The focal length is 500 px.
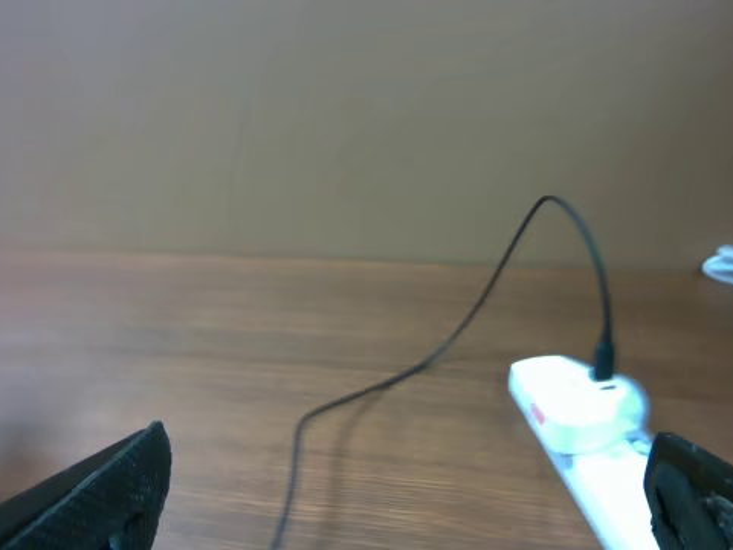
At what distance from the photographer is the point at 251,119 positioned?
59.1cm

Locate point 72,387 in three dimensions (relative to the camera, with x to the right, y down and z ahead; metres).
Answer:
(-0.242, 0.093, 0.430)

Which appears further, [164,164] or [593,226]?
[164,164]

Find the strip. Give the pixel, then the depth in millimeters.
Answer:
[585, 416], 287 millimeters

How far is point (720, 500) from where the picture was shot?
68 mm

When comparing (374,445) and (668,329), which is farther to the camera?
(668,329)

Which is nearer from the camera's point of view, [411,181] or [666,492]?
[666,492]

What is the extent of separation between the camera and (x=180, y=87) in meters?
0.591

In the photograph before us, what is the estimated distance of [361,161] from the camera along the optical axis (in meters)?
0.589

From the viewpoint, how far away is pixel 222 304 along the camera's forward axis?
1.802ft

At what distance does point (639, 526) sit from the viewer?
25.0 centimetres

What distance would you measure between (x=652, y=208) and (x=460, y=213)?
0.225 metres

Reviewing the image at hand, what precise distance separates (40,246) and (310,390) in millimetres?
535

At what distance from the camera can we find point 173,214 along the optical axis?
66.7 centimetres

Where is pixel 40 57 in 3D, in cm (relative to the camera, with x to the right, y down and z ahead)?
(-37.7, -25.4, 60.6)

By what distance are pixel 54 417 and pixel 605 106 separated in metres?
0.586

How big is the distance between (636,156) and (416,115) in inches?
9.90

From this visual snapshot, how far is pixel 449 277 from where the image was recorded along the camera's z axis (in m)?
0.586

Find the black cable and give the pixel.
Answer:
(431, 359)
